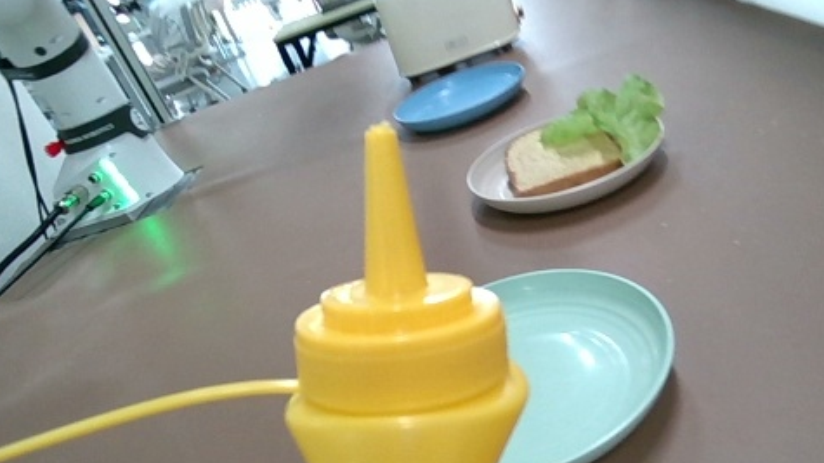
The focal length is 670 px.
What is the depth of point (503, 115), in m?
0.902
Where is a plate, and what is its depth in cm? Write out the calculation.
Position in the image: (460, 97)
Edge pixels: (396, 119), (523, 77)
Apparent size = √((523 - 396)² + (119 - 77)²) = 134 px
Physical size ≈ 18.9 cm
Depth = focal length × physical size / apparent size = 670 × 18.9 / 134 = 94.5 cm
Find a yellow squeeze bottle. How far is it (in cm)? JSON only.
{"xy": [401, 417], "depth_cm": 11.0}
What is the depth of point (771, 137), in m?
0.612
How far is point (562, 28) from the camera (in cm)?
119.8
